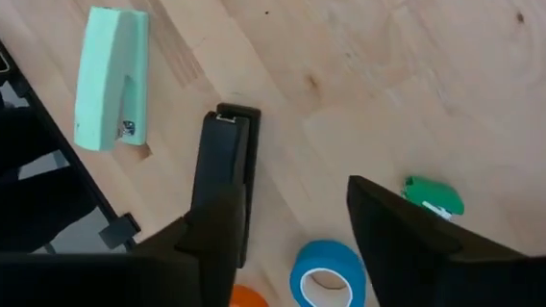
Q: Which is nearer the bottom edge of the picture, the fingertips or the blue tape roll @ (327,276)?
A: The blue tape roll @ (327,276)
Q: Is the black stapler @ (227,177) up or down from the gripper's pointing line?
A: Down
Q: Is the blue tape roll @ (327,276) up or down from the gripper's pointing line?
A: Down
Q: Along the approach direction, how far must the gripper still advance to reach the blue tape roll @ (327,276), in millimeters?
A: ~117 mm
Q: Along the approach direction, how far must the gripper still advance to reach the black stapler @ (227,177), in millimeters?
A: ~107 mm
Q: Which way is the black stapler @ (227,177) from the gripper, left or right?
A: Left
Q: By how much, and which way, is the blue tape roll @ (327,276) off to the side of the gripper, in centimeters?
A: 4.3 cm right
